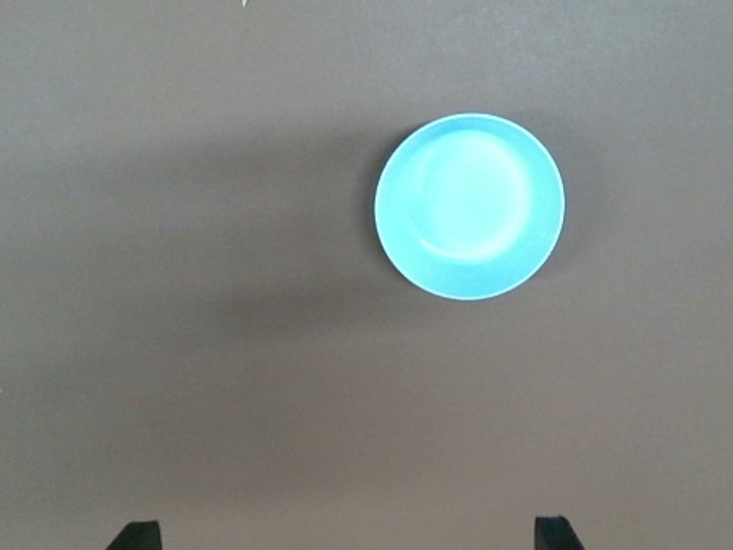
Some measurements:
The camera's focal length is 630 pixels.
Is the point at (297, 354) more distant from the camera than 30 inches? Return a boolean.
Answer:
False
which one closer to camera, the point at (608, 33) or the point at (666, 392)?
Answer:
Closer: the point at (608, 33)
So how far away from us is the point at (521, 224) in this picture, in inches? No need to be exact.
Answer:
17 inches from the camera.
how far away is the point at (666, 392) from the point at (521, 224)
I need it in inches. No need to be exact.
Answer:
Around 7 inches.
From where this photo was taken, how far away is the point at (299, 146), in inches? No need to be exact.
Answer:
Somewhere near 17 inches.
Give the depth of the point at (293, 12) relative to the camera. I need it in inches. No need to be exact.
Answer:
I'd say 17 inches.
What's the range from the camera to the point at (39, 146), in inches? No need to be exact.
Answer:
About 18 inches.
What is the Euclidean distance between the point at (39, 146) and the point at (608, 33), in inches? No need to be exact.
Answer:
It's about 16 inches.
